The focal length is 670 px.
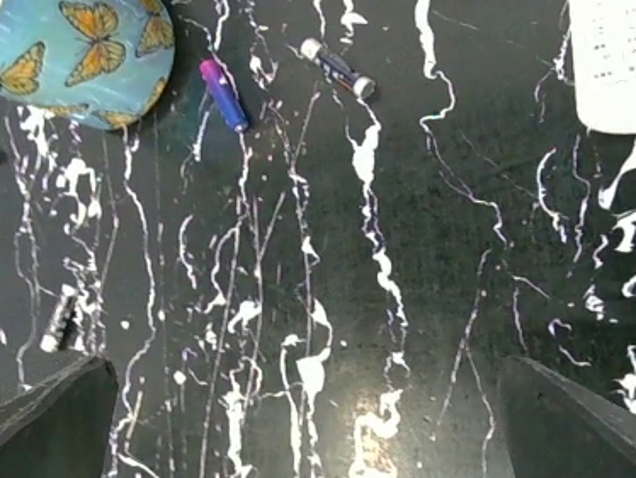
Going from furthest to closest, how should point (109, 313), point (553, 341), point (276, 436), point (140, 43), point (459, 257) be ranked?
point (109, 313) > point (140, 43) > point (276, 436) > point (459, 257) > point (553, 341)

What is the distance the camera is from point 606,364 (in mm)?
268

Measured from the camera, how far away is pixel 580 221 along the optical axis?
11.01 inches

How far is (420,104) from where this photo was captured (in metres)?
0.318

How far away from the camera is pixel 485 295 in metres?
0.293

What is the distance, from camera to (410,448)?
298 millimetres

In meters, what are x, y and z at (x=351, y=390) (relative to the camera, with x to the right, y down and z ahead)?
(0.016, 0.072, 0.314)

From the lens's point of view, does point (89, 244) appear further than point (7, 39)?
Yes

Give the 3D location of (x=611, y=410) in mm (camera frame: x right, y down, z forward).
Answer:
(48, 28, 108)

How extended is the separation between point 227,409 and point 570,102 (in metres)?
0.220

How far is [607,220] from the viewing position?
0.275 meters

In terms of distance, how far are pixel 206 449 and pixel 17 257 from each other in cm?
18.4

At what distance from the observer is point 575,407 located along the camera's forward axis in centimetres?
10.8

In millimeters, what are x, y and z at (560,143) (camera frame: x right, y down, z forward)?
(103, -40, 288)

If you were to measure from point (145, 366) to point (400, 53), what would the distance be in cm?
21.5

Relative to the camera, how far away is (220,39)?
0.374 m

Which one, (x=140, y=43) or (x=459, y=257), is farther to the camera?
(x=140, y=43)

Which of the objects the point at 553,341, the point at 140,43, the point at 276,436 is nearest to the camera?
the point at 553,341

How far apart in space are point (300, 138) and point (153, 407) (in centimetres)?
16.7

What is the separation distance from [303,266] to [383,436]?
0.091 m

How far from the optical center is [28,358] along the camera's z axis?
41.0cm

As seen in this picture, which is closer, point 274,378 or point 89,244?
point 274,378

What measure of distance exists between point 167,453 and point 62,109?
19.2 cm
